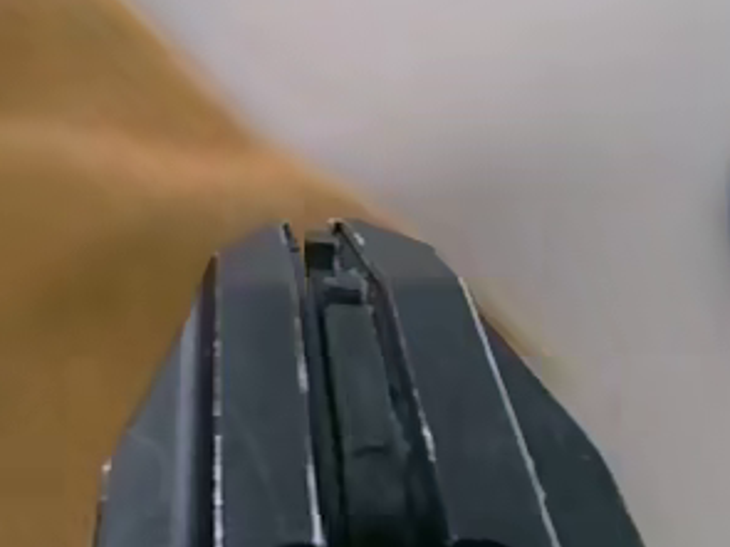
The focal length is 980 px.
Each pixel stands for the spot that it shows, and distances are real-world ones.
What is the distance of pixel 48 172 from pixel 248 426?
0.289ft

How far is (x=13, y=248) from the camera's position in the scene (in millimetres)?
137

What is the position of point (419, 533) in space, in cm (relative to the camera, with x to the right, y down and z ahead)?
(0.3, 1.6, 6.2)

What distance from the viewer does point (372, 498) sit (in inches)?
2.50

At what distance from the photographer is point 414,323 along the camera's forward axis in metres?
0.074

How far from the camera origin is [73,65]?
167 millimetres

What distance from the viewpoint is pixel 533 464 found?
6.6 cm

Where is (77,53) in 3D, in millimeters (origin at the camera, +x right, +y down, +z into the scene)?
(-52, -40, 169)

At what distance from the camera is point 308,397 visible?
2.65 inches

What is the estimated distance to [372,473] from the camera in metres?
0.065

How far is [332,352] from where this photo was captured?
0.237 feet

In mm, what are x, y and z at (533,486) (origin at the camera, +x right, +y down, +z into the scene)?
(10, 13, 65)

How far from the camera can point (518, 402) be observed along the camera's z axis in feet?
0.231
